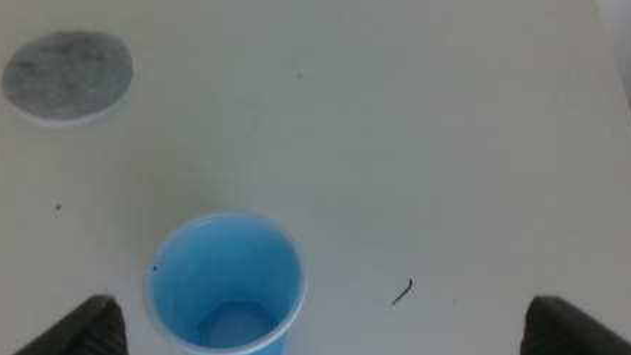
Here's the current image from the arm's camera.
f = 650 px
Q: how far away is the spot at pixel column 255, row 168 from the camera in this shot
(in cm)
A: 41.0 cm.
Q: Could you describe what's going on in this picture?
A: A wrist or gripper camera looks down at a pale, mostly bare surface with a blue cup and a flat grey disc on it. A few dark specks and a small dark curved mark are scattered about. Two dark, blurry gripper tips show at the lower corners.
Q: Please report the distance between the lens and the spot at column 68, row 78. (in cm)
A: 44.5 cm.
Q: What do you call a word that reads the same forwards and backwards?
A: A word that reads the same in both directions is called a palindrome.
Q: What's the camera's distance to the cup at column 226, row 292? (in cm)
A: 34.3 cm.
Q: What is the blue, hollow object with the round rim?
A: A cup.
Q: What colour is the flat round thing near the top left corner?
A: The flat round thing is grey with a pale edge.
